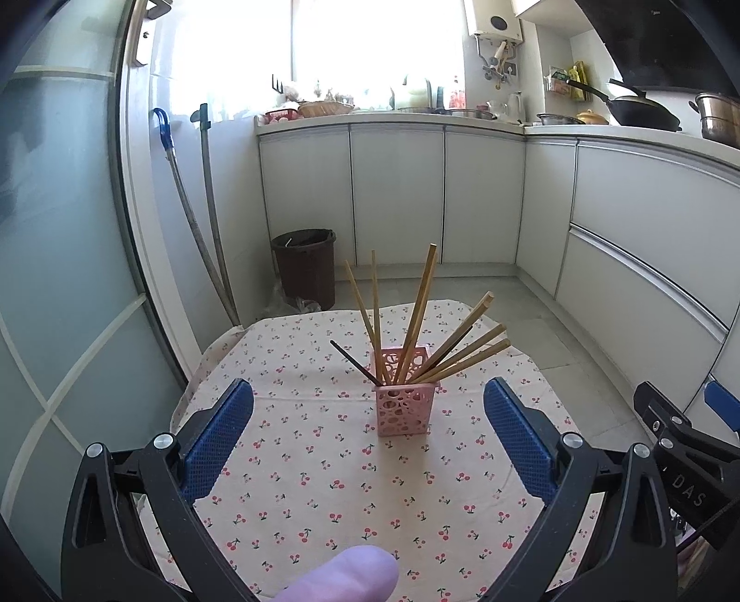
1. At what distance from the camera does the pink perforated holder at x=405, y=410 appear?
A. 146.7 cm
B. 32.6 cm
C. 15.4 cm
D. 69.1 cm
B.
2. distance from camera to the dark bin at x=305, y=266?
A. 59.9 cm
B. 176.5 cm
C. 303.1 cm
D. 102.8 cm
D.
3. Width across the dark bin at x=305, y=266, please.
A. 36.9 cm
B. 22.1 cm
B.
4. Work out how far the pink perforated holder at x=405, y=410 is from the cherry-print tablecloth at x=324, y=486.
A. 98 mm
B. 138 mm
B.
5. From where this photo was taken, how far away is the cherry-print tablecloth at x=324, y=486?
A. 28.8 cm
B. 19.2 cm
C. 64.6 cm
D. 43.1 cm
A.
